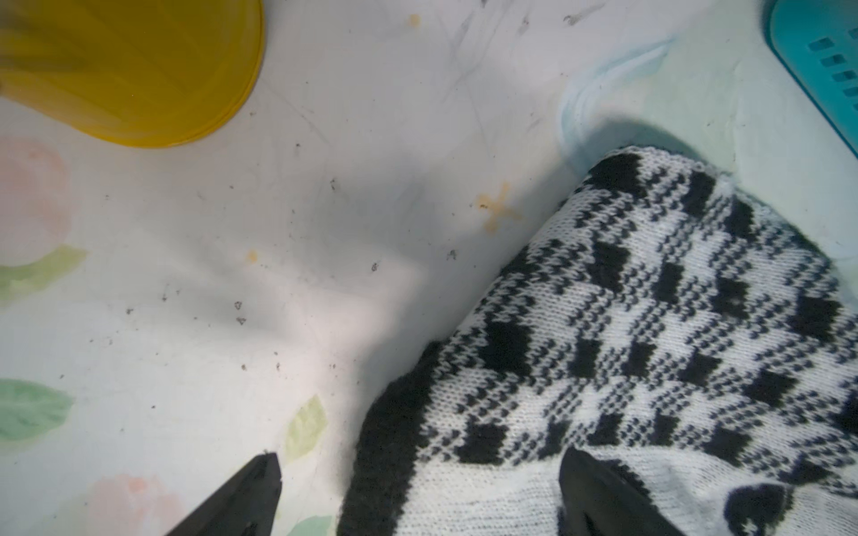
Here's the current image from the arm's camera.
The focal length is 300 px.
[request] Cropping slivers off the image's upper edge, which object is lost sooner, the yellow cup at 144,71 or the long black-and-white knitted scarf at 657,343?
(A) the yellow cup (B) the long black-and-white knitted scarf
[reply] A
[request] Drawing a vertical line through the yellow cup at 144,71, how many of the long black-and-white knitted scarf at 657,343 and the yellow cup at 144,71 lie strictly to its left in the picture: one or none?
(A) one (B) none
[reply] B
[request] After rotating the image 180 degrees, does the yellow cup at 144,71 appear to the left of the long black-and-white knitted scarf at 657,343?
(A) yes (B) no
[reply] B
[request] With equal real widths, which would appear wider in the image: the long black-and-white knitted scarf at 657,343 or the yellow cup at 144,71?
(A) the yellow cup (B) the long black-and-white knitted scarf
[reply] A
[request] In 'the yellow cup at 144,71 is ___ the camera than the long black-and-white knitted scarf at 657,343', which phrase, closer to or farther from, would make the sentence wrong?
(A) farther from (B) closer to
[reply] A
